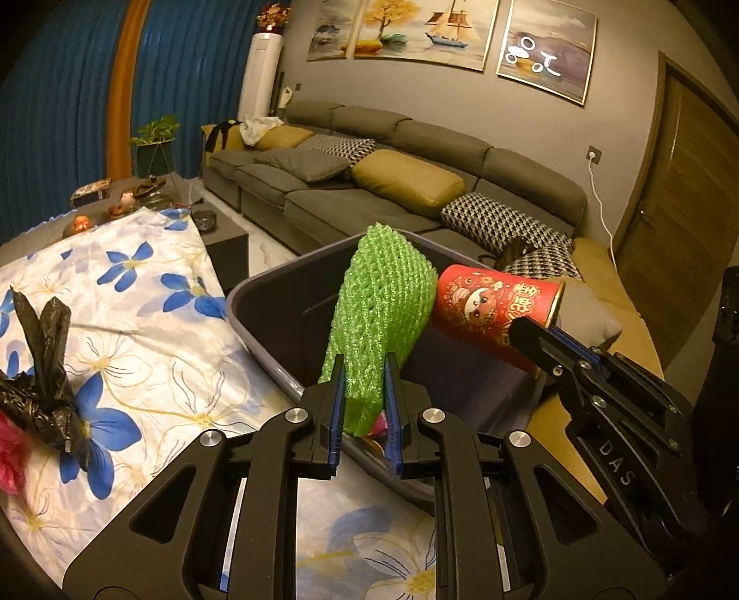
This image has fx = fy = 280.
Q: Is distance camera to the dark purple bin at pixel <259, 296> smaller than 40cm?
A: yes
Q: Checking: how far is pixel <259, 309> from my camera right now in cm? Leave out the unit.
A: 23.4
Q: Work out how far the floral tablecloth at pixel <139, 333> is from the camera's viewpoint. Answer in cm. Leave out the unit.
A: 19.2
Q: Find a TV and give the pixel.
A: not visible
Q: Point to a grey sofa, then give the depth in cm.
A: <346, 209>, 127.4cm
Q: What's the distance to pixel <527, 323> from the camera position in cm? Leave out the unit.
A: 12.9
